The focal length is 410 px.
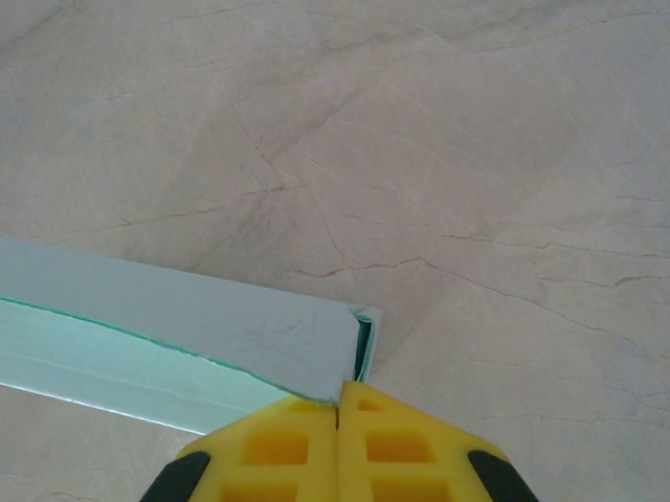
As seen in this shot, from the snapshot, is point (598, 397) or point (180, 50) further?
point (180, 50)

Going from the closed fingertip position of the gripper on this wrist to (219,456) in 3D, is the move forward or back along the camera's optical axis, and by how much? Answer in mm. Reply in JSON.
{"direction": "back", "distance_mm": 30}

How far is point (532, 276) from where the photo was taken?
0.648 feet

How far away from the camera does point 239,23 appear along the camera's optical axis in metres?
0.24

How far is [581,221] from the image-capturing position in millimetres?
195

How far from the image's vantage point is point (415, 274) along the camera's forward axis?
0.21 meters

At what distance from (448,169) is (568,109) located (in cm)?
6.4

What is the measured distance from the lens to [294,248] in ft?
0.73

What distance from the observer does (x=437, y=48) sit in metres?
0.21

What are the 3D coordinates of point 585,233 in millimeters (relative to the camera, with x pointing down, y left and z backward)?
(-9, -122, -194)

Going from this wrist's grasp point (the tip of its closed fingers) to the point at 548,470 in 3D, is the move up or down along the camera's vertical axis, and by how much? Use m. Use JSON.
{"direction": "down", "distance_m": 0.066}

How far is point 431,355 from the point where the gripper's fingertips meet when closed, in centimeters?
12.2

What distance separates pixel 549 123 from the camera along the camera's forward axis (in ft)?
0.66

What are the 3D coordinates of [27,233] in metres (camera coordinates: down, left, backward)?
(-0.012, 0.191, -0.257)

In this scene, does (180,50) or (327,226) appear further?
(180,50)

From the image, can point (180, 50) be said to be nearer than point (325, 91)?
No

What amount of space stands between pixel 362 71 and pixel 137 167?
0.469ft

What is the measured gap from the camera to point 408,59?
21.8cm

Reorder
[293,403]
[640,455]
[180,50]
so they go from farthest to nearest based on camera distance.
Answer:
[180,50] > [640,455] > [293,403]

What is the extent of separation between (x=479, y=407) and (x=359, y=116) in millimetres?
160

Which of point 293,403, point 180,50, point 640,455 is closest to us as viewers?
point 293,403

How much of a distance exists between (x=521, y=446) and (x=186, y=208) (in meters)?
0.21

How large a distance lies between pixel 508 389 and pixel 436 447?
152 mm

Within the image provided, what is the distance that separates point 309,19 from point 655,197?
0.653 feet

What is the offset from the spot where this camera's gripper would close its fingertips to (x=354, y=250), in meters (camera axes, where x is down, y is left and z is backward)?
(-0.036, -0.011, -0.123)

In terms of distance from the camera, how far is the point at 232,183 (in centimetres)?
23.2

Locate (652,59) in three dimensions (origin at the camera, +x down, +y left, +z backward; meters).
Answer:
(-0.092, -0.154, -0.195)
